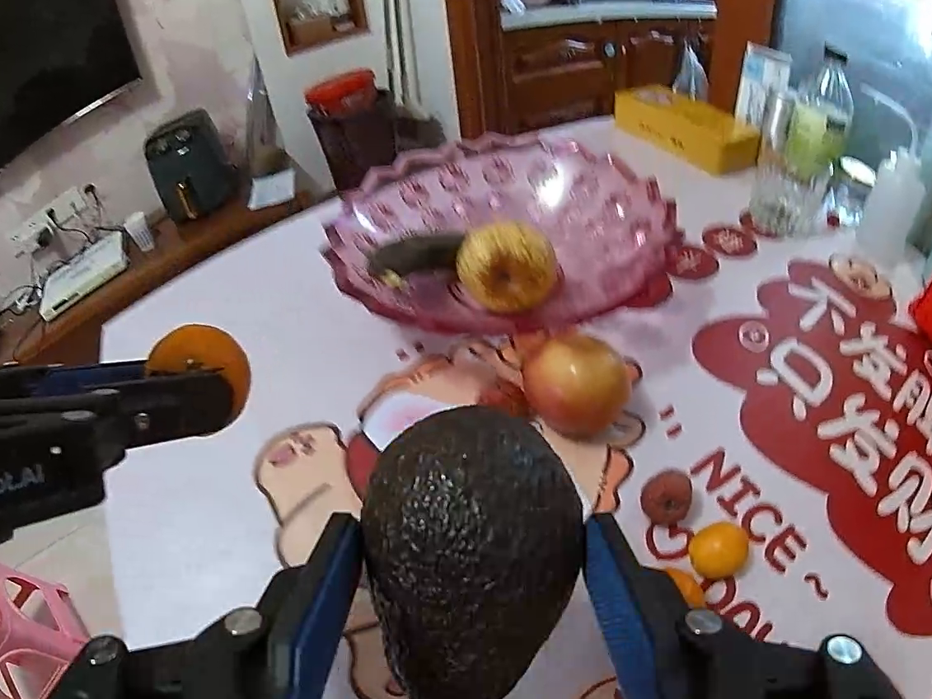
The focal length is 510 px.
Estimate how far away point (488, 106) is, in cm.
120.7
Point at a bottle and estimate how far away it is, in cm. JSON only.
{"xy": [824, 111], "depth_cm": 39.9}
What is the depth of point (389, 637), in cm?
11.1
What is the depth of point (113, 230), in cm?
127.2
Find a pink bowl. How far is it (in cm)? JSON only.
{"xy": [609, 223], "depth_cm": 40.7}
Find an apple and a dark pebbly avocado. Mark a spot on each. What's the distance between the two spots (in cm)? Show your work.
Apple: pixel (577, 379), depth: about 28.2 cm
Dark pebbly avocado: pixel (471, 521), depth: about 10.6 cm
Difference across the image: about 6.9 cm
Depth difference = 28.2 - 10.6 = 17.6 cm
Total distance = sqrt(difference across the image^2 + depth difference^2) = sqrt(6.9^2 + 17.6^2) = 18.9 cm
